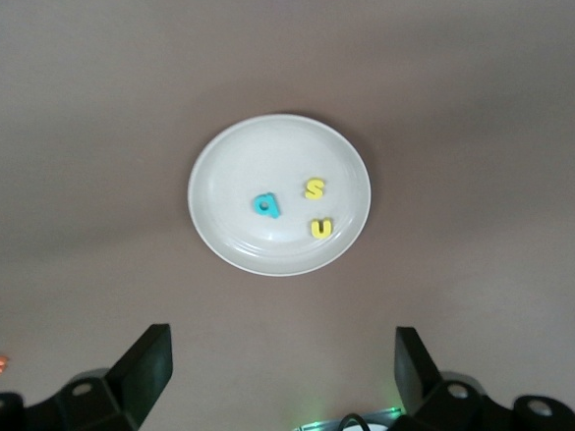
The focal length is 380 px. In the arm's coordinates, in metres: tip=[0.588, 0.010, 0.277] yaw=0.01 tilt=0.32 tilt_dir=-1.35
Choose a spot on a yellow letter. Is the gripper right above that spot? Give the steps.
Yellow letter: at (315, 186)
Going straight down, the gripper lands at: (281, 147)
Gap right in the picture ≈ 0.037 m
Gap up in the picture ≈ -0.045 m
Picture right, in the arm's axes = (cos(yaw), sin(yaw)) = (cos(0.01), sin(0.01)) = (1.000, 0.010)
Picture up, in the arm's axes = (-sin(yaw), cos(yaw)) = (-0.010, 1.000)
Move = gap right × picture right + gap up × picture up = 0.037 × (1.000, 0.010) + (-0.045) × (-0.010, 1.000) = (0.037, -0.045) m
New position = tip + move = (0.588, 0.010) + (0.037, -0.045) = (0.625, -0.035) m
Length of the move = √(0.037² + (-0.045)²) = 0.058 m
Lined up (within 0.02 m)? 0.058 ≥ 0.02, so no
